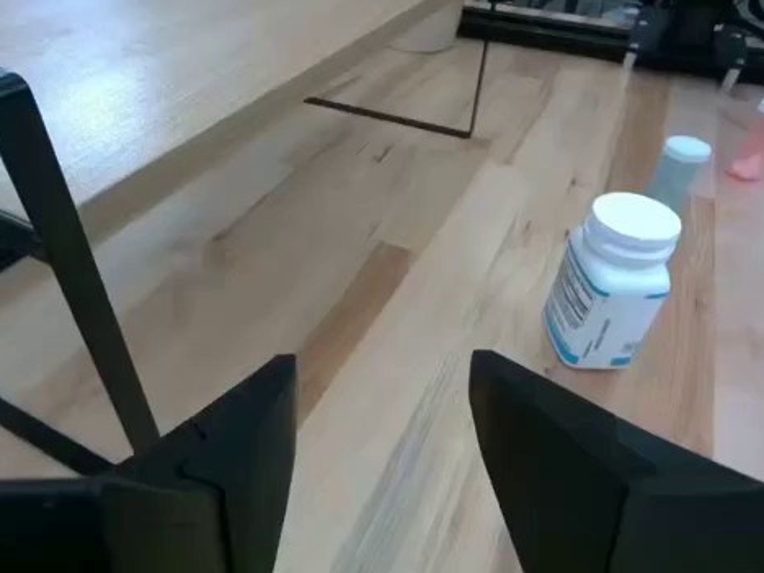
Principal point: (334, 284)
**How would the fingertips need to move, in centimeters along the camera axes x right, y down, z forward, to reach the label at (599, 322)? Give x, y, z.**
11.9, -0.1, 14.7

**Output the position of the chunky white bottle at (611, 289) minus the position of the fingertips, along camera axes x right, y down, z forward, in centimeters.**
11.8, -1.7, 13.5

